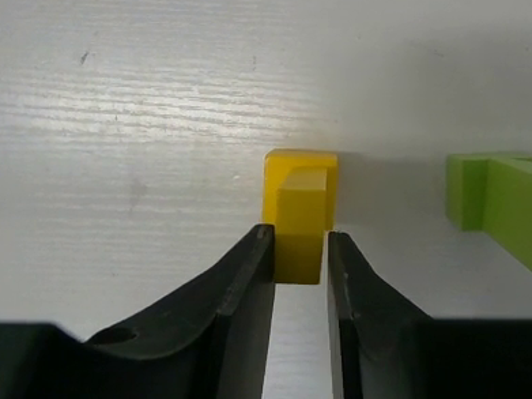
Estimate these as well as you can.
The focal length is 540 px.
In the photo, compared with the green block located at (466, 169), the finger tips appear lower.
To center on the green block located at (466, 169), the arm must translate right.
